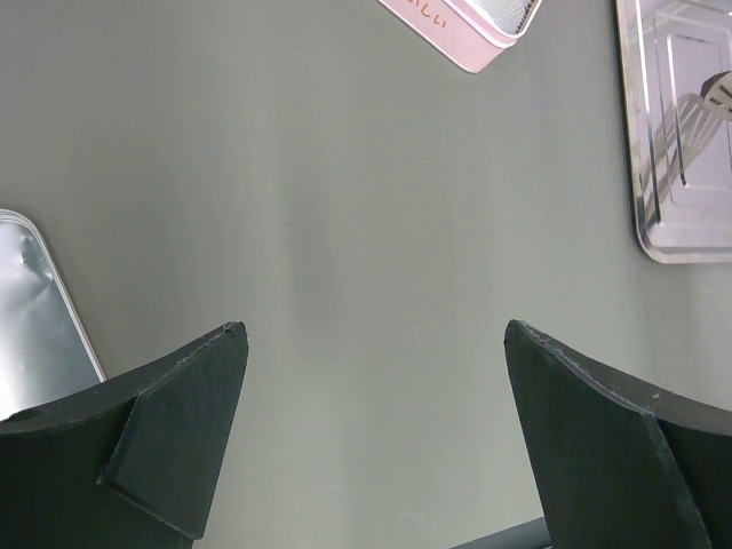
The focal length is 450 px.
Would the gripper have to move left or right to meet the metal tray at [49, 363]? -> Left.
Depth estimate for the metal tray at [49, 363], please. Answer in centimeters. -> 27.1 cm.
